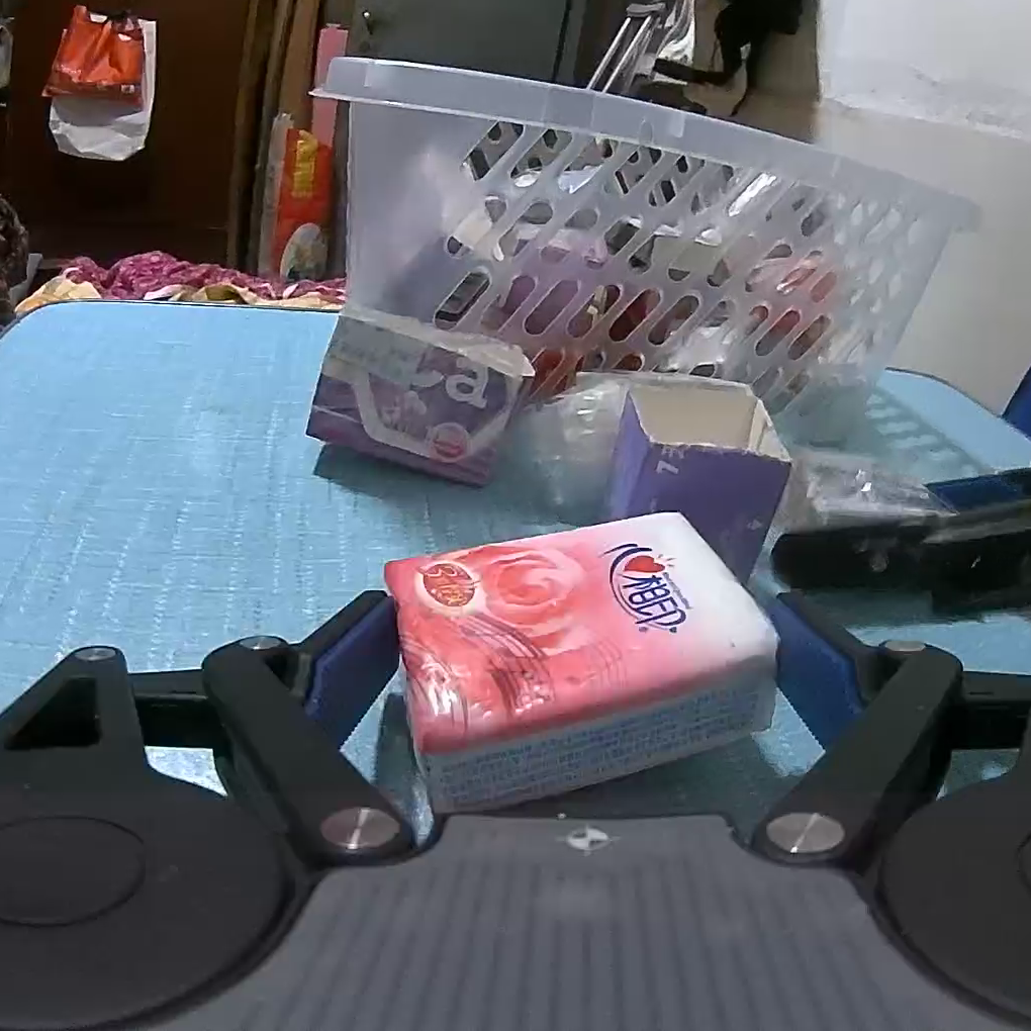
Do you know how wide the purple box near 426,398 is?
About 0.04 meters.
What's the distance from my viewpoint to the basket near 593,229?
About 0.25 meters.
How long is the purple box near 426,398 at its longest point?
About 0.06 meters.
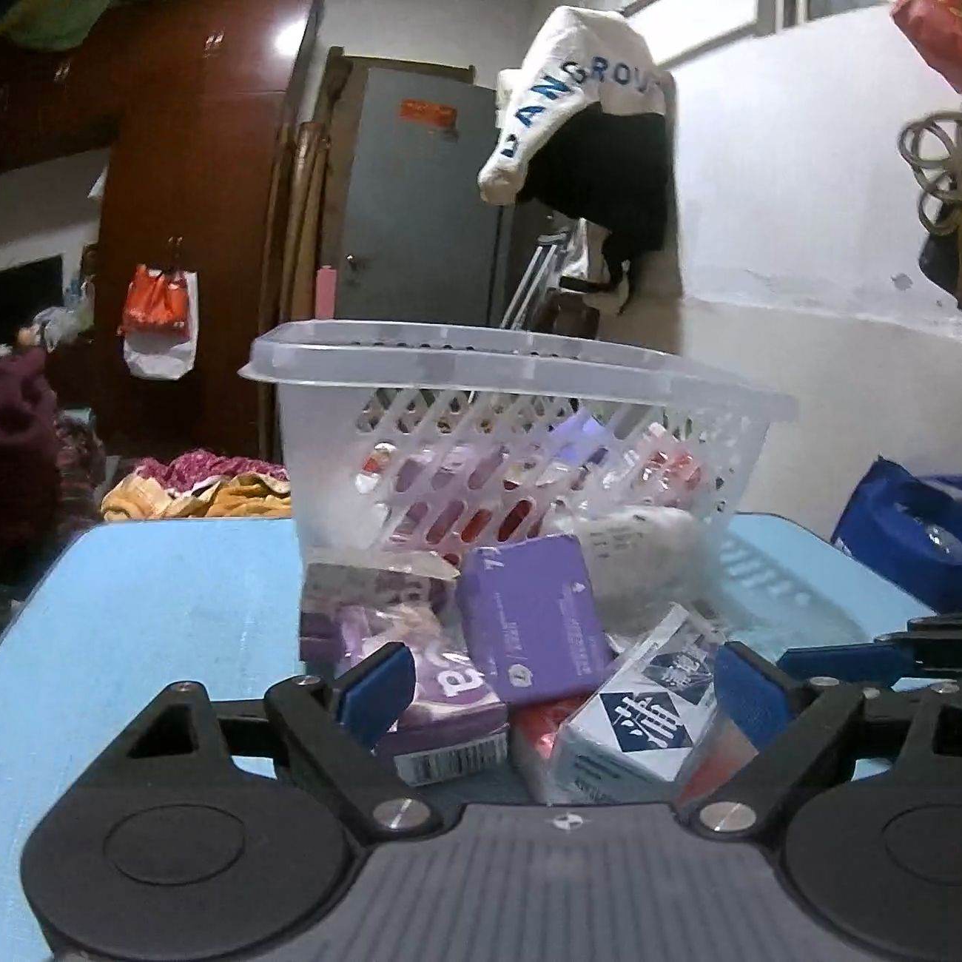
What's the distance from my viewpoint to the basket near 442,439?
About 0.22 meters.
